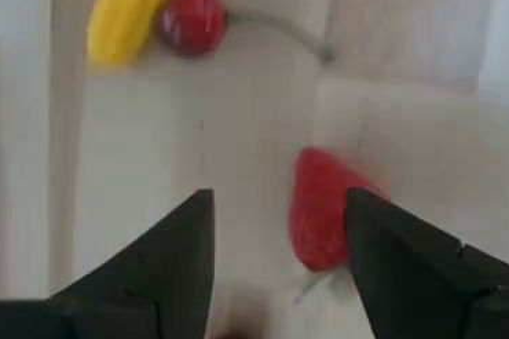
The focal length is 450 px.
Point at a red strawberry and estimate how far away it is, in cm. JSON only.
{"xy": [317, 210], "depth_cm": 13.3}
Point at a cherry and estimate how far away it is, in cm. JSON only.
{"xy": [191, 18], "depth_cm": 13.0}
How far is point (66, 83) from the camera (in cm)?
14.7
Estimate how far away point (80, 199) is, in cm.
15.4
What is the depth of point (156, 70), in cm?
14.2
